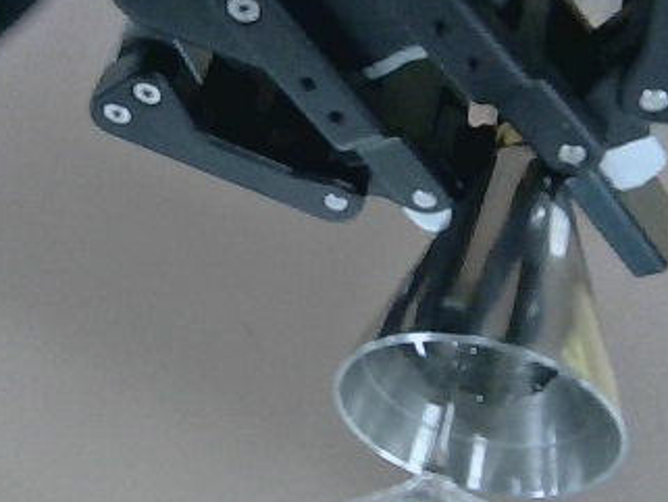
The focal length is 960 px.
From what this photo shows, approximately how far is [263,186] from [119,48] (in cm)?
4.4

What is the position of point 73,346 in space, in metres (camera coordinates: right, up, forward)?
(-0.148, -0.054, 0.546)

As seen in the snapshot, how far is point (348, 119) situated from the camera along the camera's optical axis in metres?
0.189

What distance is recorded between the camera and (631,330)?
1.476 feet

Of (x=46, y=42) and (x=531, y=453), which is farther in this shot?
(x=46, y=42)

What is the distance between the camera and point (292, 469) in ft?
1.779

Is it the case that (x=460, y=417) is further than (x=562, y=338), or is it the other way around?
(x=460, y=417)

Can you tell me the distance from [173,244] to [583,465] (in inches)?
13.78

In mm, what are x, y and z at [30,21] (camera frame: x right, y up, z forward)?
(-147, 111, 463)

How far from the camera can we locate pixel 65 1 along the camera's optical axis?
45.3cm

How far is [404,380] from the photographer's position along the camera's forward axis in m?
0.190

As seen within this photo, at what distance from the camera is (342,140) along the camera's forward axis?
19.4 centimetres

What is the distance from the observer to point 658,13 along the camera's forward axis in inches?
6.12

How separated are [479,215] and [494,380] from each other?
0.106ft

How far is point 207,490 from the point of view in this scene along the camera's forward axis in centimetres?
56.7

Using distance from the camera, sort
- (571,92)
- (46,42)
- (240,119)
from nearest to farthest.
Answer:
(571,92) < (240,119) < (46,42)

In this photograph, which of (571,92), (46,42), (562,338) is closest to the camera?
(562,338)

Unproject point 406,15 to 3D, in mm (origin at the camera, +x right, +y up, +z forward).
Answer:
(12, 40, 162)

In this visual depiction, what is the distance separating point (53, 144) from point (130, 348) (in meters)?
0.122

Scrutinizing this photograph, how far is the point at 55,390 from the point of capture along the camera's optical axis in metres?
0.564

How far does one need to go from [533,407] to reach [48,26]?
1.167ft

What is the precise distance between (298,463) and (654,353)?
20.3cm
